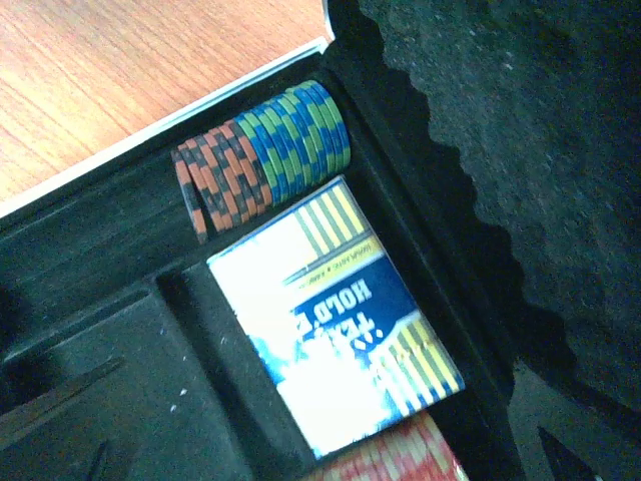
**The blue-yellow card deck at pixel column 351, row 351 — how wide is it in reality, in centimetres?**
6 cm

